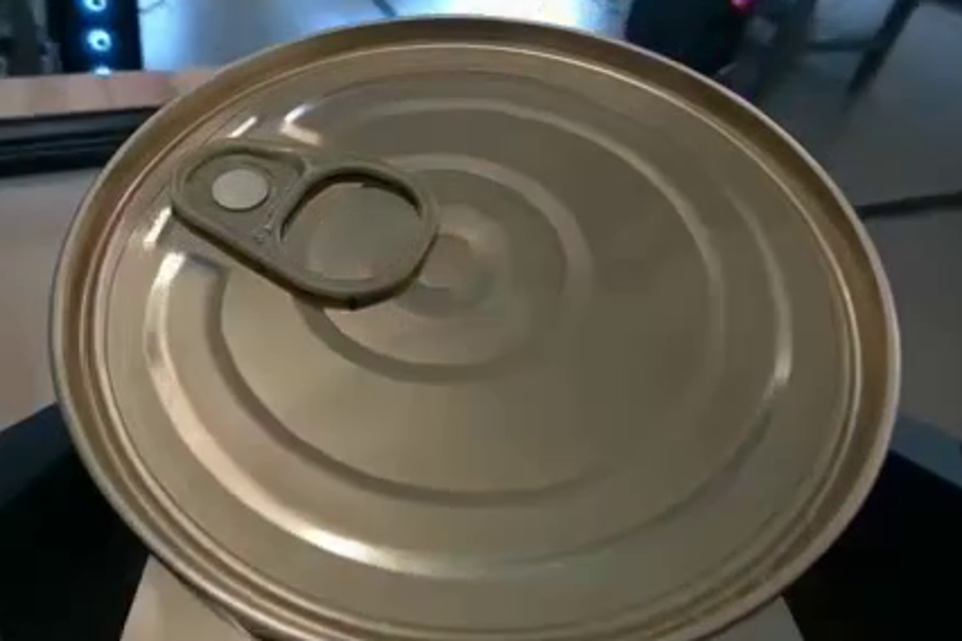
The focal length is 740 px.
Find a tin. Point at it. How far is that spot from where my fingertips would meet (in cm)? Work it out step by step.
Where the fingertips would meet: at (460, 391), depth ≈ 10.9 cm
Tin: at (477, 323), depth ≈ 8.7 cm
Forward = object depth − fingertip depth = 8.7 − 10.9 = -2.2 cm
Right of the fingertips ≈ 0.0 cm
Down from the fingertips ≈ -1.2 cm
Straight-line distance = √(forward² + right² + down²) = √((-2.2)² + 0.0² + (-1.2)²) = 2.5 cm
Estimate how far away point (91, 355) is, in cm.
7.9
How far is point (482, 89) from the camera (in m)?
0.105
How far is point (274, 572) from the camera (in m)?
0.069
